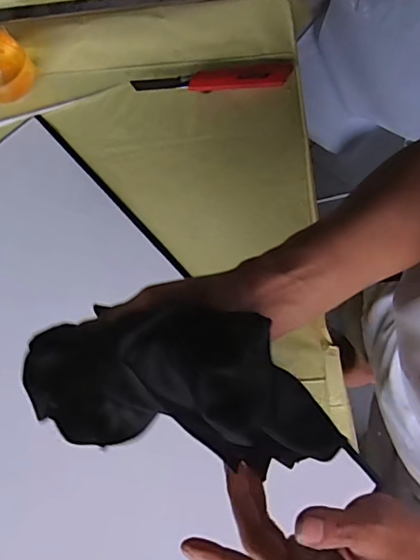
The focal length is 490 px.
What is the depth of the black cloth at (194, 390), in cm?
32.4
